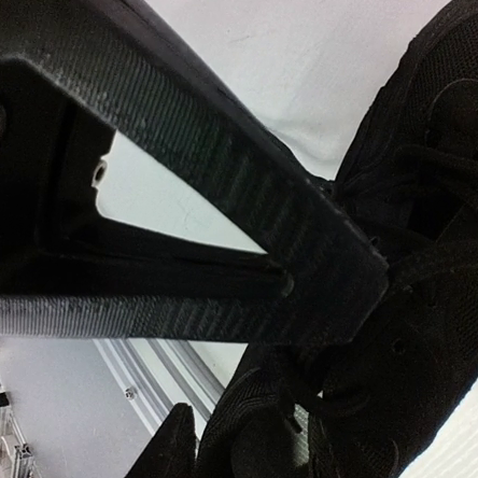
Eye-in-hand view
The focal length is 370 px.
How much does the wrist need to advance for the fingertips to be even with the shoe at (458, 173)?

36 millimetres

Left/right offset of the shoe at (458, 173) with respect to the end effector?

60 millimetres right

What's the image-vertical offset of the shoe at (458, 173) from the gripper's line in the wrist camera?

58 millimetres up

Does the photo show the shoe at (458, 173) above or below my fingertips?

above

